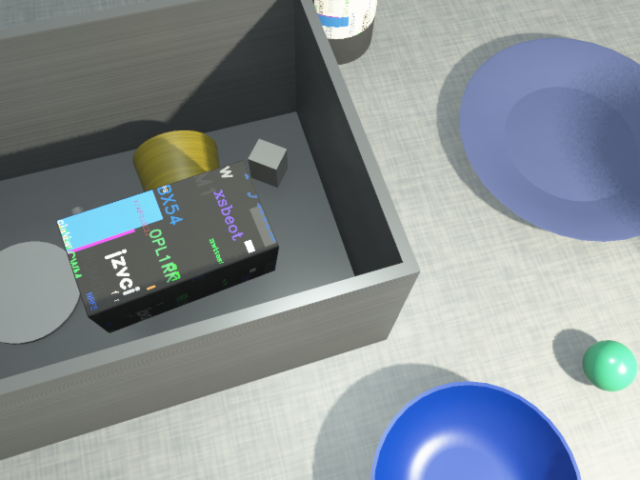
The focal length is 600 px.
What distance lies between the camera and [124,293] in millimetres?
400

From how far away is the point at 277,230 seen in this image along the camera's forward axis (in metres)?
0.560

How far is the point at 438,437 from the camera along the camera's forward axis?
485 millimetres

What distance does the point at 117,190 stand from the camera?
1.881 ft

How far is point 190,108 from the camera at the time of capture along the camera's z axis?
1.839ft

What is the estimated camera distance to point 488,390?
0.469 metres

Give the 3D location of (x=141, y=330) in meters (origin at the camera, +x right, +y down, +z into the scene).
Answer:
(-0.153, 0.077, 0.519)

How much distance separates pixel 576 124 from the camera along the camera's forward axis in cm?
61.6

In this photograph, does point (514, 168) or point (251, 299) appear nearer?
point (251, 299)

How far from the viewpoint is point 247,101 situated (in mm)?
576

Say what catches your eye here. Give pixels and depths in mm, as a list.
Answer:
- plate (578,139): 609 mm
- ball (610,366): 477 mm
- coaster (24,293): 526 mm
- box (169,246): 413 mm

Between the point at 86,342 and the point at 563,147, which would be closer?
the point at 86,342

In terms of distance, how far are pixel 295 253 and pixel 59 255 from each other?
0.210 meters

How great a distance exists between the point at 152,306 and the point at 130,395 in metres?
0.063

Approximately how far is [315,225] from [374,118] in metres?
0.138

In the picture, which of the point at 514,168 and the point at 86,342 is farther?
the point at 514,168

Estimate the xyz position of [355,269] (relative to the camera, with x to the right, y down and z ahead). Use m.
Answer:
(0.032, 0.026, 0.529)

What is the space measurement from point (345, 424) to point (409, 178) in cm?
24.4
